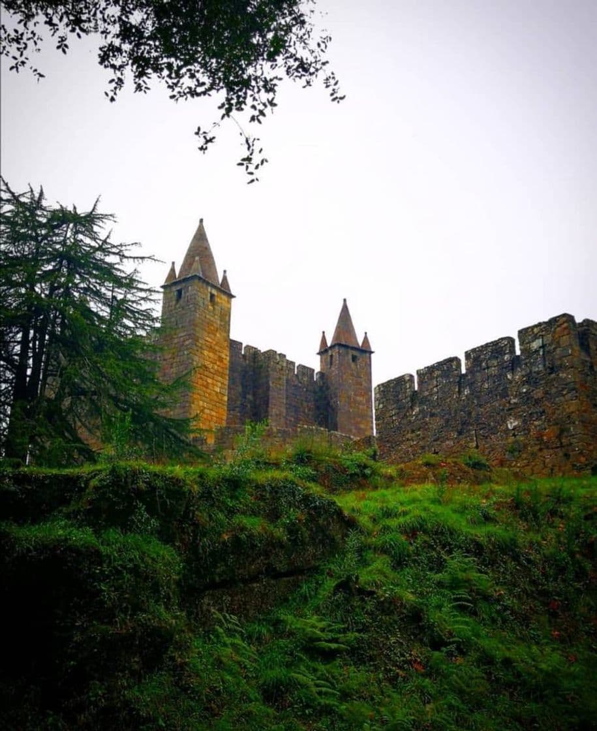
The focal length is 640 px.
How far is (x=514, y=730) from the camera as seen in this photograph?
233 inches

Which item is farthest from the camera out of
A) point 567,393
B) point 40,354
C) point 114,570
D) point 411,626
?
point 40,354

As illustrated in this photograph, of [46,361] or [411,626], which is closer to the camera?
[411,626]

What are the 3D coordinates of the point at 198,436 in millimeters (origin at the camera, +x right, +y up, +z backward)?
(-3149, -2219, -20141)

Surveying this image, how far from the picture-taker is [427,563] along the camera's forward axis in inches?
345

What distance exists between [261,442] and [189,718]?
1281cm

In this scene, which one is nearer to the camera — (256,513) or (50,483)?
(50,483)

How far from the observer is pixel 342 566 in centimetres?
865

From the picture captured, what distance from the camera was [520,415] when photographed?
13.6 metres

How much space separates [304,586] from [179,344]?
57.8 ft

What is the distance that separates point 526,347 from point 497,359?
2.82 feet

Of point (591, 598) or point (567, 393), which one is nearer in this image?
point (591, 598)

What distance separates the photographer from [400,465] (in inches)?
543

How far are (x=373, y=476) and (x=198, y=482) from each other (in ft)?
18.2

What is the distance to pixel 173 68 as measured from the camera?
7562mm

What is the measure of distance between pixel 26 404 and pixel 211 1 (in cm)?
976

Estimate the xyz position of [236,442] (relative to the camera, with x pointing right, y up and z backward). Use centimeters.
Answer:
(-161, -200, -1673)

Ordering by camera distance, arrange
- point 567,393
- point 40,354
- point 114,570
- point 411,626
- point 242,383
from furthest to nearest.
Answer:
point 242,383
point 40,354
point 567,393
point 411,626
point 114,570

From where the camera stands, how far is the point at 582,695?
6.23 meters

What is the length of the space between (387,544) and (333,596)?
58.0 inches

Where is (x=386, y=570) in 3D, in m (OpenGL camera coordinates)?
(1.17, -2.71, -8.51)

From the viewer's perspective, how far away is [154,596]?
6.54 m

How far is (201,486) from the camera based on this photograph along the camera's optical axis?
8.16m
